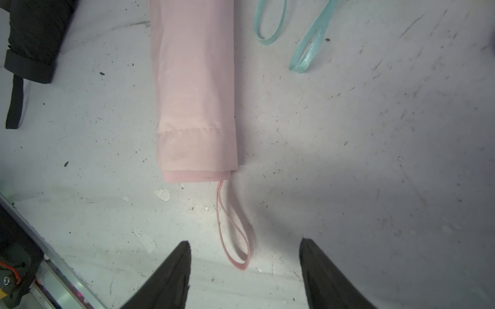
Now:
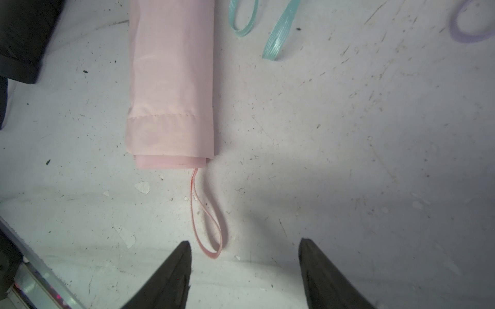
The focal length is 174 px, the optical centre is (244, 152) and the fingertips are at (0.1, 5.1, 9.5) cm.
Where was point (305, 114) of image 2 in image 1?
[332, 129]
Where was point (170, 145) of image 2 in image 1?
[195, 160]
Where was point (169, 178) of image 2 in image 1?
[189, 187]
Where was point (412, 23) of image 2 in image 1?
[451, 39]
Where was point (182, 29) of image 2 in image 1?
[204, 39]
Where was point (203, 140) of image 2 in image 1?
[227, 154]
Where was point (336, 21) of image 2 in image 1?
[369, 33]
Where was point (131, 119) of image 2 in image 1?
[158, 134]
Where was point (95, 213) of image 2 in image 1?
[115, 217]
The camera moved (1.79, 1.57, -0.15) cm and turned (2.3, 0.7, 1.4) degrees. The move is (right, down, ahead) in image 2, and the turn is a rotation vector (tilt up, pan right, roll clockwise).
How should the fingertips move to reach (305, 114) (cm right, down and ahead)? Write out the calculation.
In image 1: (332, 129)
Lens distortion: small
Corrected for the turn = (332, 129) rotated by (-2.3, -0.7, -1.4) degrees = (328, 134)
Parallax in x = 328 - 305 = 23 px
Pixels from centre = 328 - 244 = 84 px
Depth = (focal length × move right - pixels from centre × move ahead) / parallax = (174 × 1.79 - 84 × (-0.15)) / 23 = (311.46 - (-12.6)) / 23 = 324.06 / 23 = 14.1 cm
Right of the camera ≈ 5.0 cm
Down from the camera ≈ -2.9 cm
Offset = (right, down, depth) - fingertips = (5.0, -2.9, 14.1) - (0.1, 5.1, 9.5) = (4.9, -8.0, 4.6) cm
Between the fingers? no
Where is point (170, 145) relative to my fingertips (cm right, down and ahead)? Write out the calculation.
In image 1: (195, 160)
Lens distortion: small
Corrected for the turn = (195, 160) rotated by (-2.3, -0.7, -1.4) degrees = (193, 168)
Parallax in x = 193 - 170 = 23 px
Pixels from centre = 193 - 244 = -51 px
Depth = (focal length × move right - pixels from centre × move ahead) / parallax = (174 × 1.79 - (-51) × (-0.15)) / 23 = (311.46 - 7.65) / 23 = 303.81 / 23 = 13.2 cm
Right of the camera = (x - centre x) × depth / focal length = (170 - 244) × 13.2 / 174 = -5.6 cm
Down from the camera = (y - centre y) × depth / focal length = (145 - 152) × 13.2 / 174 = -0.5 cm
Offset = (right, down, depth) - fingertips = (-5.6, -0.5, 13.2) - (0.1, 5.1, 9.5) = (-5.7, -5.6, 3.7) cm
Between the fingers? no
